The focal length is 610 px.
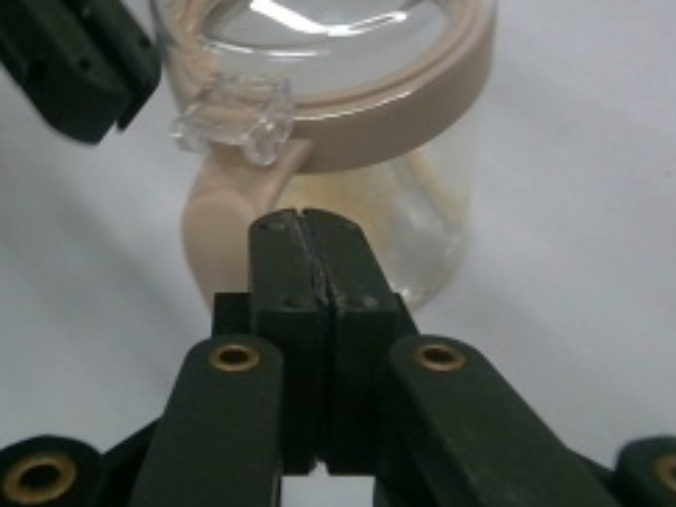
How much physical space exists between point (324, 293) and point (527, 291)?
0.427 feet

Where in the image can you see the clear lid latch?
(232, 121)

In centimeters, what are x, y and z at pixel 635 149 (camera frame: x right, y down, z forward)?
(10.2, -3.7, 22.5)

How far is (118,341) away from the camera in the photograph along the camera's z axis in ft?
0.663

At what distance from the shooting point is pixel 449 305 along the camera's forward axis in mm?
198

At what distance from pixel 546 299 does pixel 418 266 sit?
0.039m

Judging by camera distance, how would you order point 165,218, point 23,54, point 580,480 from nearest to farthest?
point 580,480 → point 23,54 → point 165,218

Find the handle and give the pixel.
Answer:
(226,224)

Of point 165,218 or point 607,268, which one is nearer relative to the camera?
point 607,268

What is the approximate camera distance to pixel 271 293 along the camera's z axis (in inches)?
3.18

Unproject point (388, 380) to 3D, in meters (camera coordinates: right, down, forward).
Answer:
(0.005, 0.015, 0.073)

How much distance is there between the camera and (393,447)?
0.245ft

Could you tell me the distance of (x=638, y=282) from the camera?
0.645 feet

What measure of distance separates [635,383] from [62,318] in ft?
0.602

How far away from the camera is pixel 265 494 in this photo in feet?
0.169

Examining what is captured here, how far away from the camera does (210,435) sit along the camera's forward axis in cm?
5.8

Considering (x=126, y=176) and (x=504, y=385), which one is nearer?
(x=504, y=385)

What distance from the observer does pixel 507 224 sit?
0.213 meters

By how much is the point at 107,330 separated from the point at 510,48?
19.8cm
